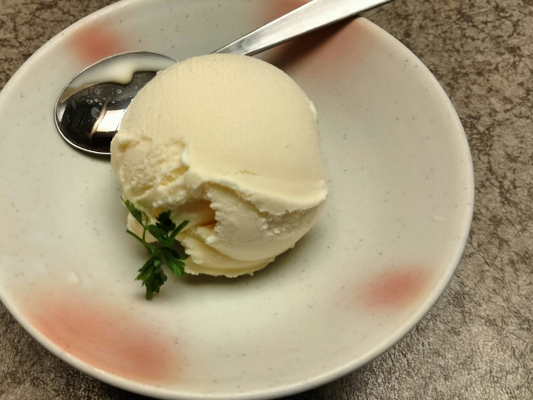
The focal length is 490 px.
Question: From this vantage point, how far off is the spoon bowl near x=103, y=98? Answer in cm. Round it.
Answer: about 16 centimeters

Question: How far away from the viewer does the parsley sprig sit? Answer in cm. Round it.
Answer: about 13 centimeters

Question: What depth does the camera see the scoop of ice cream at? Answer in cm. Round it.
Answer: about 12 centimeters

